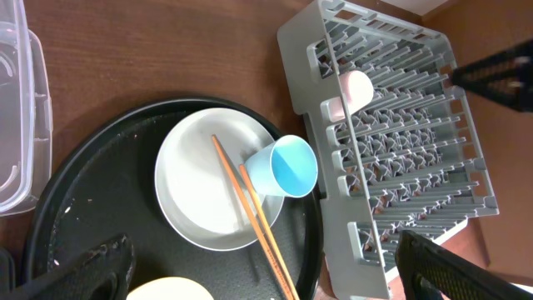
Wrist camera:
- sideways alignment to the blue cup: 2 cm to the right.
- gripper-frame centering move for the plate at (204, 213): 8 cm to the left / 15 cm down.
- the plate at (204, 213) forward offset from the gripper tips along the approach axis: 21 cm.
